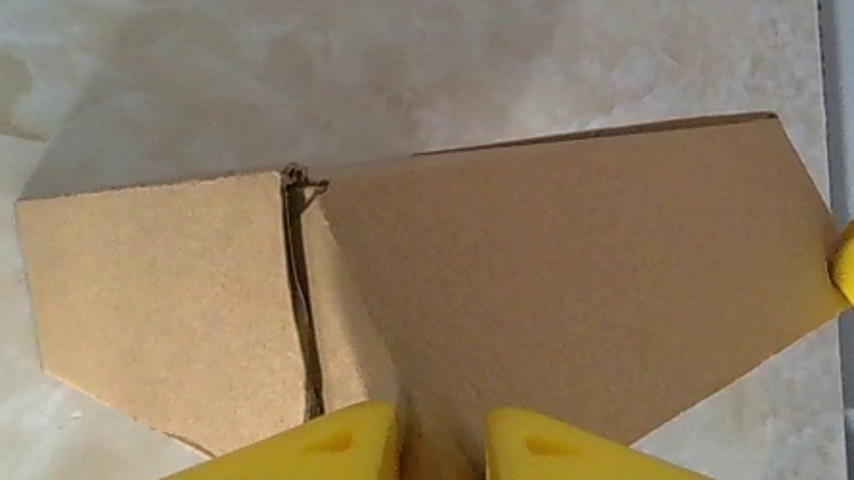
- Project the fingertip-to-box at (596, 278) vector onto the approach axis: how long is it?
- 49 millimeters
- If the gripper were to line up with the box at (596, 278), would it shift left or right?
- right
